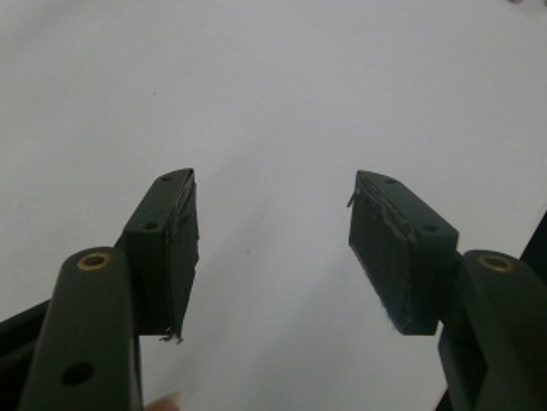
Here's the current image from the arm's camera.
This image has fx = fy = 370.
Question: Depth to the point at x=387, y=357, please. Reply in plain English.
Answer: The point at x=387, y=357 sits 6.3 in from the camera.

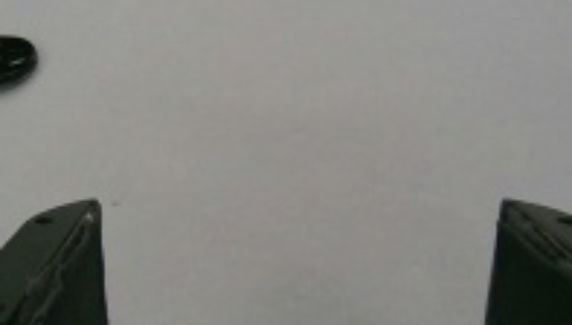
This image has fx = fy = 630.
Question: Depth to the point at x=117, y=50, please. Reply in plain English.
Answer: The point at x=117, y=50 sits 7.2 in from the camera.

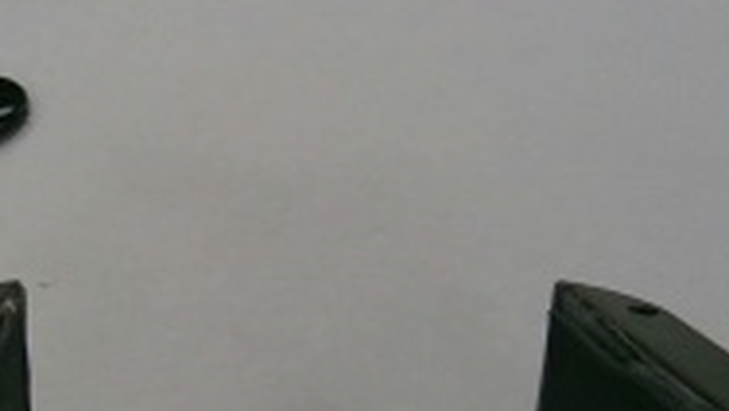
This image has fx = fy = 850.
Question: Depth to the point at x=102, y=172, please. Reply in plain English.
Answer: The point at x=102, y=172 sits 6.6 in from the camera.

